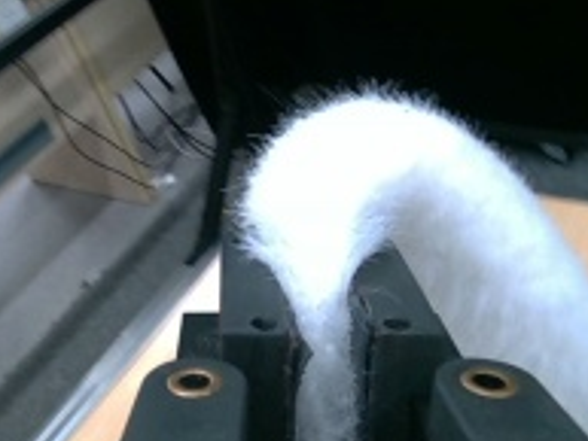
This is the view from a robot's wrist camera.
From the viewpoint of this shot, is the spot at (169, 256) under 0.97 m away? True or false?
False
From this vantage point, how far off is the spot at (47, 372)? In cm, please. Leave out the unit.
145.5
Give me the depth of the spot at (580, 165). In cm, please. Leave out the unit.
150.9
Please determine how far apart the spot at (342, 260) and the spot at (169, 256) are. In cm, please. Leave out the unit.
159.9
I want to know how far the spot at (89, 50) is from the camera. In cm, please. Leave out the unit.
163.3
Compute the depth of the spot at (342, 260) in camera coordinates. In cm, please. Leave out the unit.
9.4
